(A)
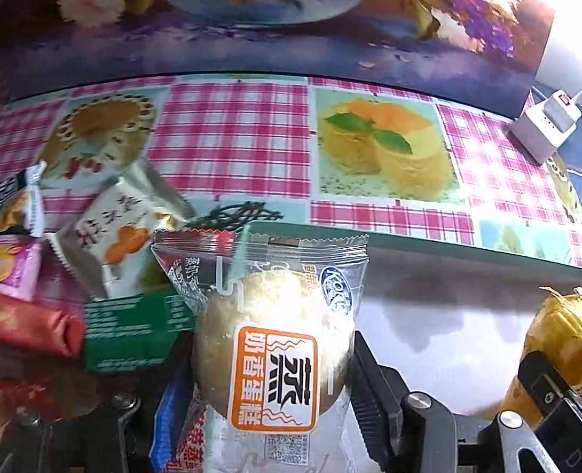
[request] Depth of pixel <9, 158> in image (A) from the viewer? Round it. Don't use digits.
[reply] nine inches
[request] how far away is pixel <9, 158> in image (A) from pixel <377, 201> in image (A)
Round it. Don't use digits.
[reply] thirteen inches
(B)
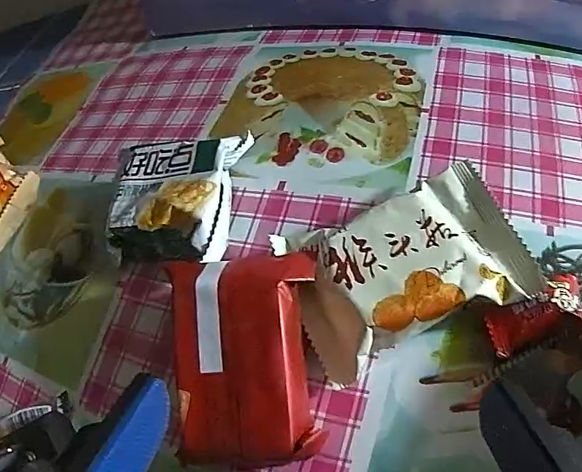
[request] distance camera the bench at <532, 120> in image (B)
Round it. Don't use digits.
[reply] eight inches
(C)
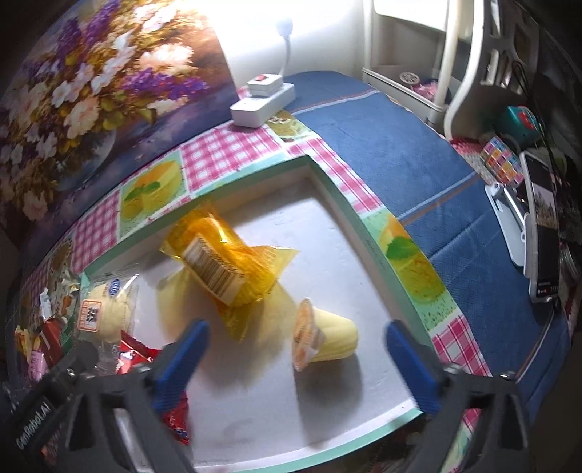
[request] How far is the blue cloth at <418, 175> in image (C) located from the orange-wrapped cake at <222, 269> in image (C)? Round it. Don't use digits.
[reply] nine inches
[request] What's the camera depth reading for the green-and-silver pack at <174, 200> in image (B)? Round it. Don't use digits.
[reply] seven inches
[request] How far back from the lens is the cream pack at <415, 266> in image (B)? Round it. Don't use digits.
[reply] six inches
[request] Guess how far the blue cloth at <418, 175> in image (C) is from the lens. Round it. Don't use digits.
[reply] eight inches
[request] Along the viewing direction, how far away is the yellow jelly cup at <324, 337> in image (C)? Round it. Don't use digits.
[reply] four inches
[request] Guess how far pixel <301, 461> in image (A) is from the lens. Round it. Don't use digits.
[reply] three inches
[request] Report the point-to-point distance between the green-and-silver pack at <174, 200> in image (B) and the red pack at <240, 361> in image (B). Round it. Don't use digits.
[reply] three inches
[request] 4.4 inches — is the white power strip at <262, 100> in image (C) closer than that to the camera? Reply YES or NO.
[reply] NO
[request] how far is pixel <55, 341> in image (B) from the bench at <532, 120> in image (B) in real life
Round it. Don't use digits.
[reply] eleven inches
